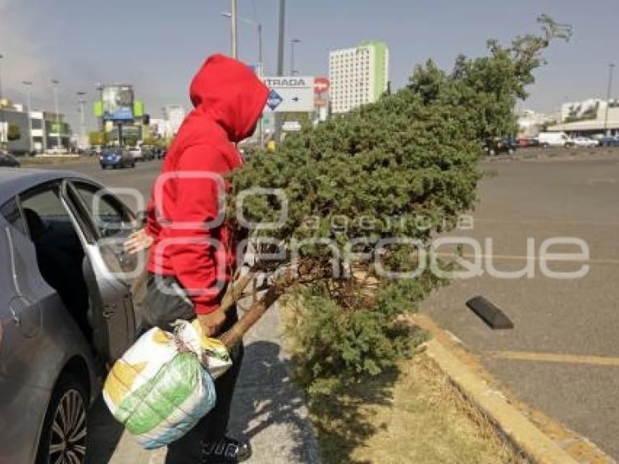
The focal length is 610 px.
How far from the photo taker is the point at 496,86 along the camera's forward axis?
252 cm

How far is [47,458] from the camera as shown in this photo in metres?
2.60

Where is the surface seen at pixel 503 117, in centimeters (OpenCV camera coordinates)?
(82, -48, 253)

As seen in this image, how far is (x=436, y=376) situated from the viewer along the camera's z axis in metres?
4.01

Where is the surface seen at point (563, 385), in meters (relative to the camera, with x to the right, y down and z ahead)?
(1.70, 1.03, 4.02)

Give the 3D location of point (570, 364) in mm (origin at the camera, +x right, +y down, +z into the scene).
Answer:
(1914, 972, 4405)

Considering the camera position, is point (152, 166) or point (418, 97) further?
point (152, 166)

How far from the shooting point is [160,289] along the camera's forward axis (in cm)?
256

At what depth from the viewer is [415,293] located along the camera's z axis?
90.4 inches

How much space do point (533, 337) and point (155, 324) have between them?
354cm

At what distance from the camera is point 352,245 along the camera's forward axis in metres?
2.18

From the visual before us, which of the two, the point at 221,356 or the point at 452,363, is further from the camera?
the point at 452,363

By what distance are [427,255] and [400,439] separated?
145 cm

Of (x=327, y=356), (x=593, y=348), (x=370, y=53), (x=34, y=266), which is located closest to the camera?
(x=34, y=266)

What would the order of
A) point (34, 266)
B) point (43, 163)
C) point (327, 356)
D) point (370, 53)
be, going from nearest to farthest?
1. point (34, 266)
2. point (327, 356)
3. point (370, 53)
4. point (43, 163)

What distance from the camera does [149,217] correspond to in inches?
114

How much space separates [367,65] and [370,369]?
17.6 meters

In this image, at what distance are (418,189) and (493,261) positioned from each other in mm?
6437

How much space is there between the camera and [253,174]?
227 centimetres

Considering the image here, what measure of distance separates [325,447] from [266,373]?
3.52 feet

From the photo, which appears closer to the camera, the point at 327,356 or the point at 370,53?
the point at 327,356

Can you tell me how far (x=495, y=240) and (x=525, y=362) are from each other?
5.67 metres

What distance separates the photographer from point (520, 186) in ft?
67.8
